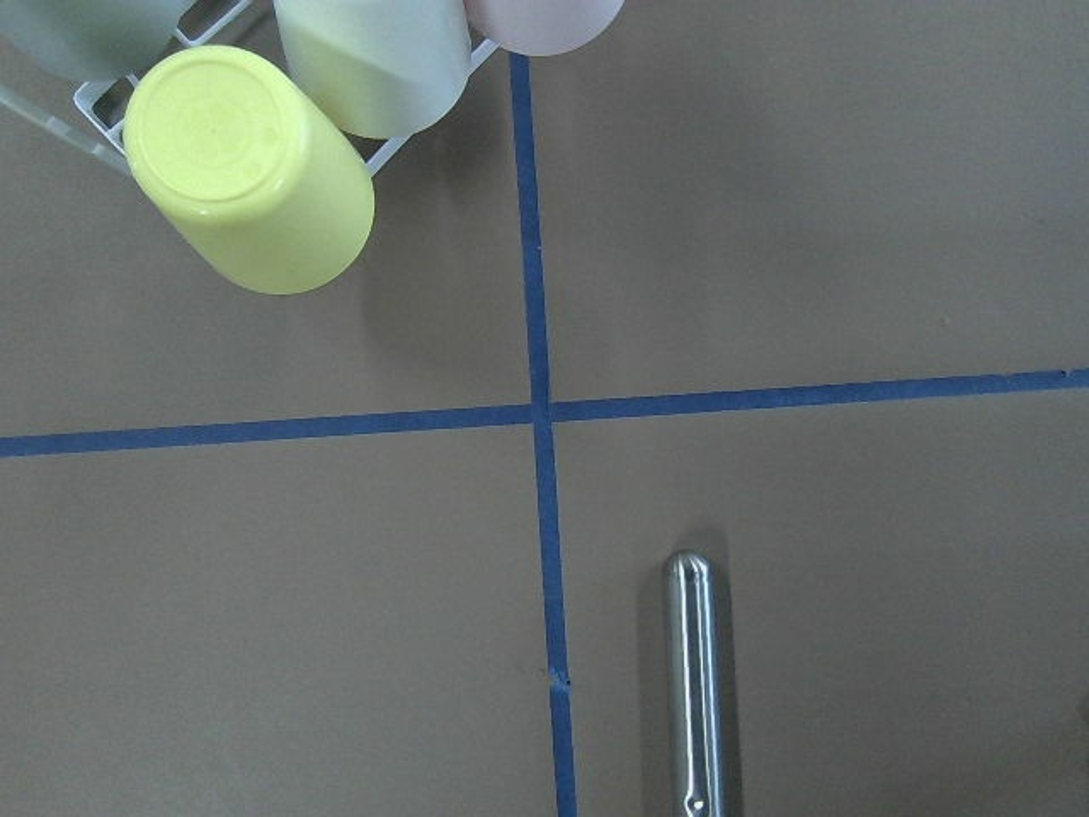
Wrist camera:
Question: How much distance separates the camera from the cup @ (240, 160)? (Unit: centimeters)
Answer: 24.3 centimeters

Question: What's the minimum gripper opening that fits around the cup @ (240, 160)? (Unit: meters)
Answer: 0.060 meters

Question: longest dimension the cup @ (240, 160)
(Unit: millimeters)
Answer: 92 millimeters

